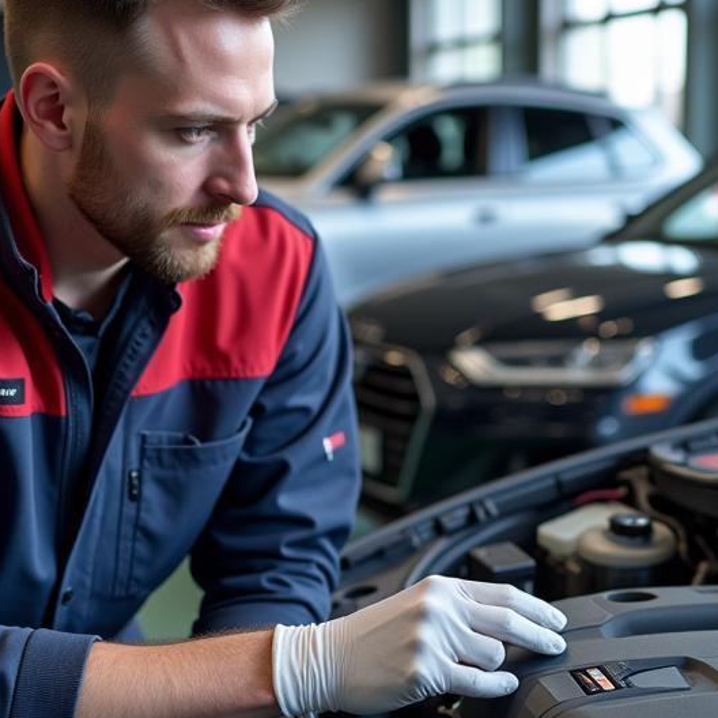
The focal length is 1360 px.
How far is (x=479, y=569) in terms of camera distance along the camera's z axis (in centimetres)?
163

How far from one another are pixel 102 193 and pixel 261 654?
51 cm

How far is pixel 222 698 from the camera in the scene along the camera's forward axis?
48.5 inches

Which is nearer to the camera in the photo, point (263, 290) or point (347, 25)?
point (263, 290)

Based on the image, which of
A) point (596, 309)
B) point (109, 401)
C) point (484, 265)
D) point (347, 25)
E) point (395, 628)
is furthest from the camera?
point (347, 25)

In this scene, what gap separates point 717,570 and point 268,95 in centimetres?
79

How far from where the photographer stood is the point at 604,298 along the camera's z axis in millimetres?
3450

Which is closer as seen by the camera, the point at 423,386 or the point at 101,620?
the point at 101,620

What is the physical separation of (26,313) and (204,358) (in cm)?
24

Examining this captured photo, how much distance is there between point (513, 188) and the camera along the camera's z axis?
19.7 feet

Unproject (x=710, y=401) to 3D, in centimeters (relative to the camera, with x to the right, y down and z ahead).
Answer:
(86, 10, 328)

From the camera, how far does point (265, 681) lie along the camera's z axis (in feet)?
4.07

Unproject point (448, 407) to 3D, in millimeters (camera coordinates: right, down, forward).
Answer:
(219, 119, 3327)

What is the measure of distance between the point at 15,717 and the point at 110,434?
0.39m

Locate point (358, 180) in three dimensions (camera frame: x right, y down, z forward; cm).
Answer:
(0, -75, 577)

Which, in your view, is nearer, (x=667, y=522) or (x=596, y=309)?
(x=667, y=522)

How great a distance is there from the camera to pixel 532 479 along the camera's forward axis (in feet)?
6.14

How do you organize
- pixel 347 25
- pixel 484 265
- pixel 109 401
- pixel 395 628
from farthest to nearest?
pixel 347 25 → pixel 484 265 → pixel 109 401 → pixel 395 628

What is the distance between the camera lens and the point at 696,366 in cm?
323

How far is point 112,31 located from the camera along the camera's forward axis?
1382mm

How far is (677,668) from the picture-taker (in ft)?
4.11

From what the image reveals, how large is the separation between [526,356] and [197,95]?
205 cm

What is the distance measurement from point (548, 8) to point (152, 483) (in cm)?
1101
